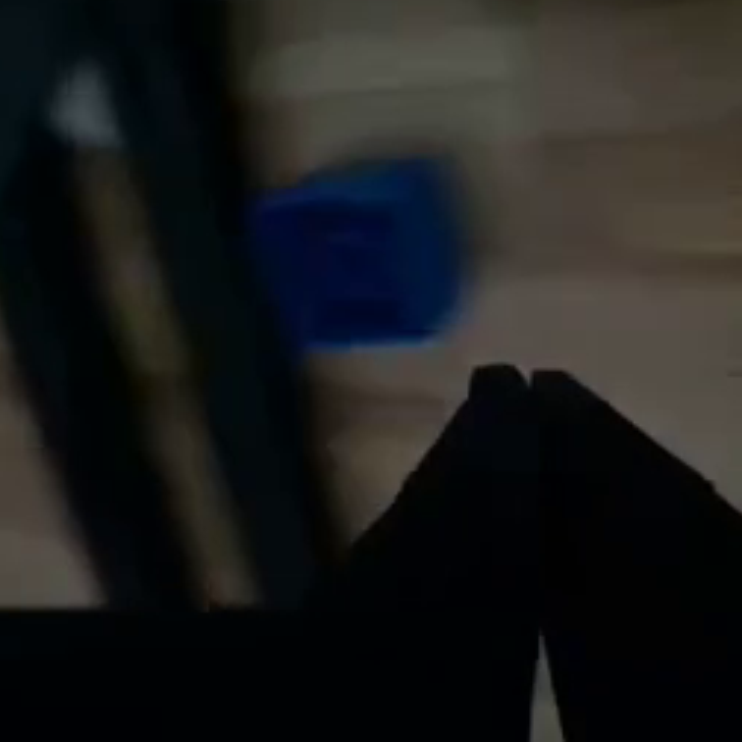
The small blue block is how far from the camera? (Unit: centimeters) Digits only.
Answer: 18
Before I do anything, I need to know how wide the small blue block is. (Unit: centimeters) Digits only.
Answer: 4
